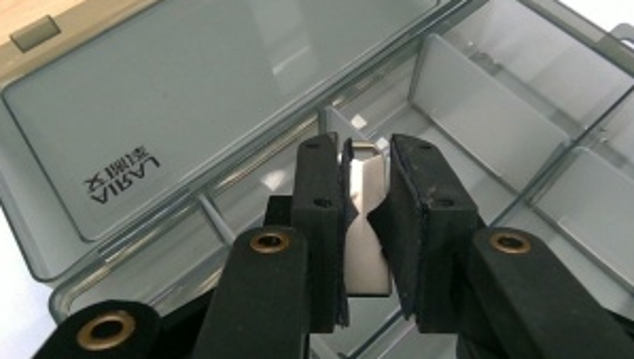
* **the surface at (618,300) → the surface at (401,264) length:** 0.12 meters
* **the surface at (187,75)-the surface at (618,300) closer to camera:** the surface at (618,300)
* **measured depth of the surface at (331,164):** 0.10 meters
* **greater camera distance (the surface at (253,30), the surface at (1,158)):** the surface at (253,30)
* **the surface at (401,264) depth estimate:** 0.09 meters
* **depth to the surface at (467,245):** 0.08 meters
* **dist the surface at (187,75) to the surface at (253,30):** 0.04 meters
* **estimated 3D distance, the surface at (331,164) to the surface at (1,158):** 0.15 meters
